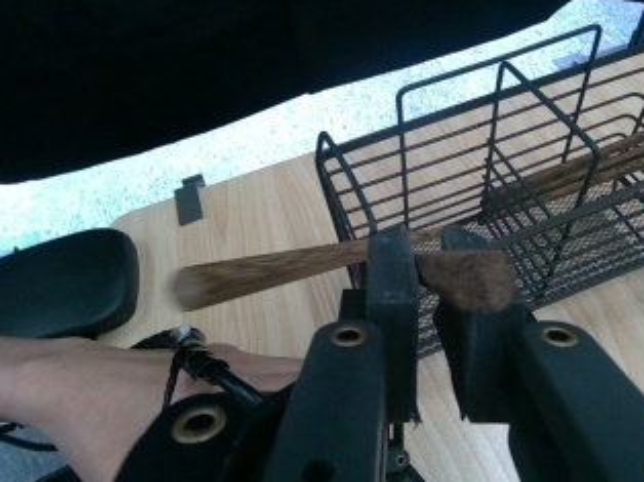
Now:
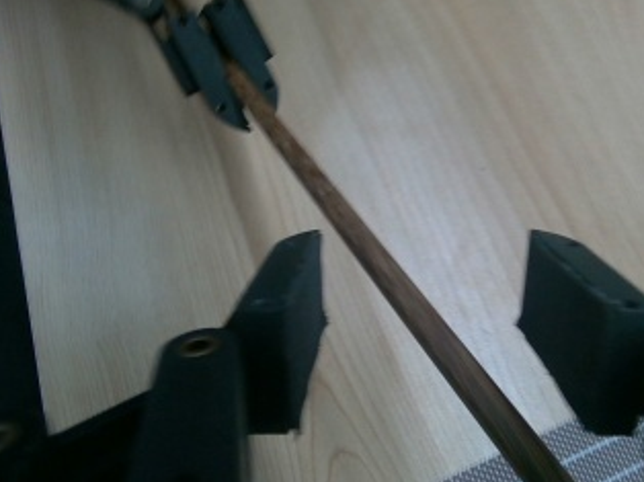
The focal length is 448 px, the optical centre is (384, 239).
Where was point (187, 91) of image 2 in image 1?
moved
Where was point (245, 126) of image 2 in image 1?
moved
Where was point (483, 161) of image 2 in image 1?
out of view
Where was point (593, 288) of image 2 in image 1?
on the gripper
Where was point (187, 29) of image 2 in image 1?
moved
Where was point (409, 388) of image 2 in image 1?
out of view
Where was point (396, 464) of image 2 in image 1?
out of view
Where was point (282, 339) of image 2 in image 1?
on the gripper
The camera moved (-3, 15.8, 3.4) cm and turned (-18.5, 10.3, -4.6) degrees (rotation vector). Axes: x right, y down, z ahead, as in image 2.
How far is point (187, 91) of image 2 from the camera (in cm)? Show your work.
In image 1: it moved, so can't triangulate
Depth ≈ 14.6 cm
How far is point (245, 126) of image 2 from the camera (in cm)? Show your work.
In image 1: it moved, so can't triangulate
Depth ≈ 15.3 cm
